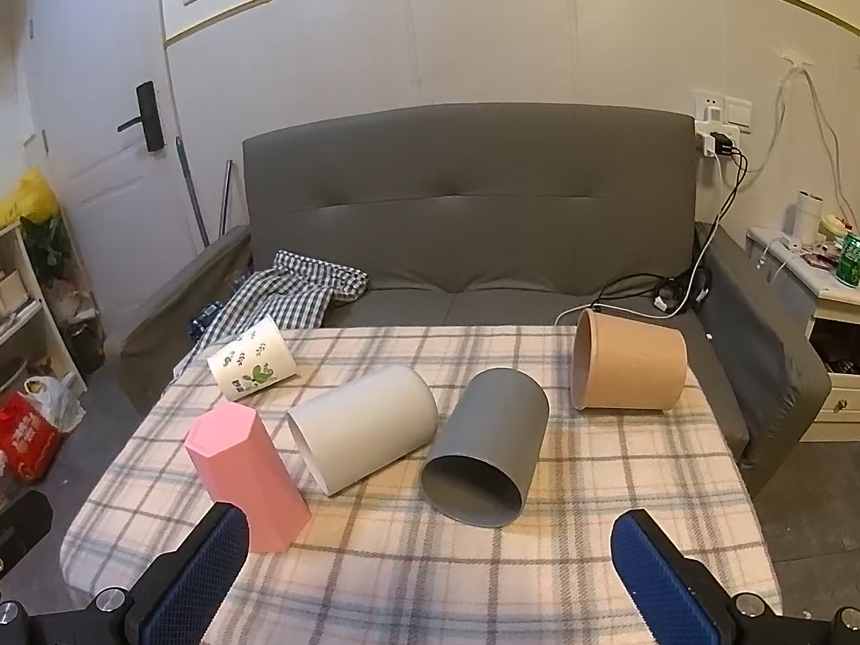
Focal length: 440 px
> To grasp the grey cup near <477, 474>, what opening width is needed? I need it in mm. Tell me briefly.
Width-wise, the grey cup near <477, 474> comes in at 65 mm.
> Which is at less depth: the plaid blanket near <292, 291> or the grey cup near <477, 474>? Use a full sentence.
Measured from the camera, the closer of the plaid blanket near <292, 291> and the grey cup near <477, 474> is the grey cup.
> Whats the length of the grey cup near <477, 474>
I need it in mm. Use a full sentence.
The estimate for the length of the grey cup near <477, 474> is 116 mm.
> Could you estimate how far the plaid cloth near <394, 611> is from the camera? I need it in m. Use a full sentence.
The plaid cloth near <394, 611> lies at roughly 0.244 m from the camera.
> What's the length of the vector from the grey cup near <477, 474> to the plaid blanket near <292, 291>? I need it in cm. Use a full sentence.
The distance from the grey cup near <477, 474> to the plaid blanket near <292, 291> is 85.1 cm.
